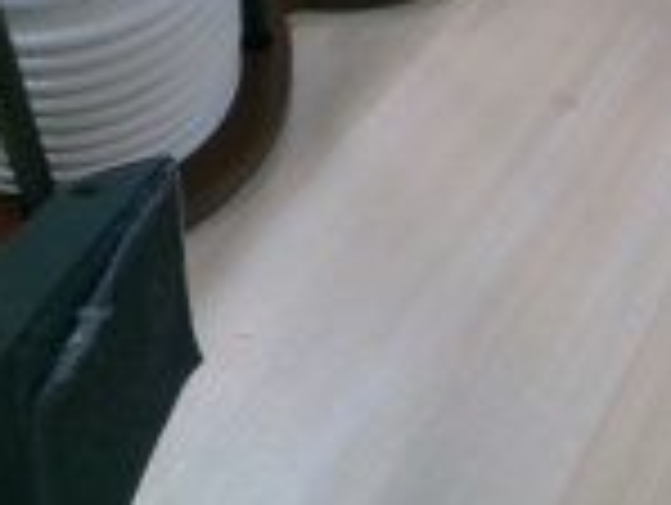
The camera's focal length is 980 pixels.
distance from camera to the spot at 439,475, in cm? Use a full sentence. The scene depth at the spot at 439,475 is 18.7 centimetres.
I'd like the distance from the camera to the spot at 15,38. In cm, please. Use a full sentence. The camera is separated from the spot at 15,38 by 16.5 centimetres.
How far away from the viewer does the spot at 367,187 sit, in cm? Use a full sentence. Looking through the camera, the spot at 367,187 is about 22.1 centimetres away.
